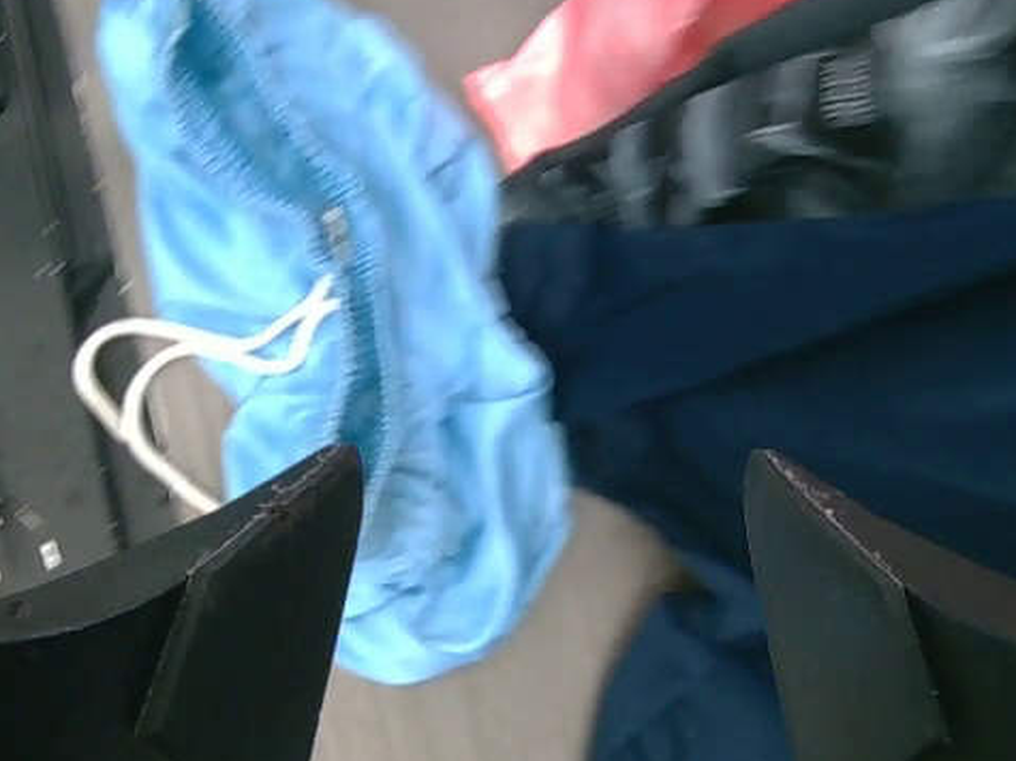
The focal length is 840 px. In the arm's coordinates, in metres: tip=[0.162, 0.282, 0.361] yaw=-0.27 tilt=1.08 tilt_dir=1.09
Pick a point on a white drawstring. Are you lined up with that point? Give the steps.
White drawstring: at (122, 420)
Where the gripper would land if it went straight down: (338, 486)
Offset right in the picture ≈ -0.113 m
Offset up in the picture ≈ 0.033 m
Picture right, in the arm's axes = (cos(yaw), sin(yaw)) = (cos(-0.27), sin(-0.27)) = (0.964, -0.267)
Picture up, in the arm's axes = (-sin(yaw), cos(yaw)) = (0.267, 0.964)
Move = offset right * picture right + offset up * picture up = -0.113 * (0.964, -0.267) + 0.033 * (0.267, 0.964) = (-0.100, 0.062) m
Goal = tip + move = (0.162, 0.282) + (-0.100, 0.062) = (0.062, 0.344) m
Distance to move = sqrt((-0.100)^2 + 0.062^2) = 0.118 m
Lined up (within 0.02 m)? 0.118 >= 0.02, so no
